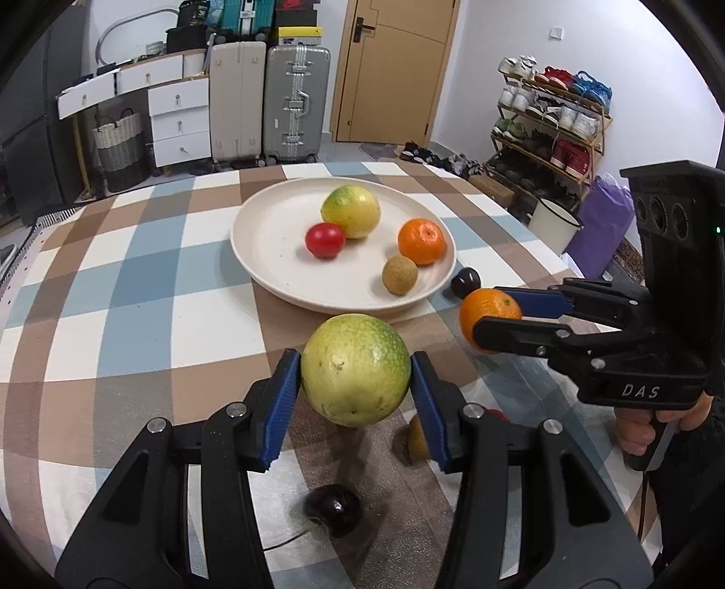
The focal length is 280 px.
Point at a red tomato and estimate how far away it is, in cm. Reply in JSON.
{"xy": [325, 240], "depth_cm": 22.0}
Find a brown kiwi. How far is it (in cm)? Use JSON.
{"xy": [399, 274], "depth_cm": 20.3}
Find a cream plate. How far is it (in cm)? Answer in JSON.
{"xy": [268, 236], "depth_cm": 24.6}
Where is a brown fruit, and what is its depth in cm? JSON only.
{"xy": [415, 442], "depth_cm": 12.4}
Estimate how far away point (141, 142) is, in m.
1.12
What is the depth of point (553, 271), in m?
0.29
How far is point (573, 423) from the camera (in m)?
0.15
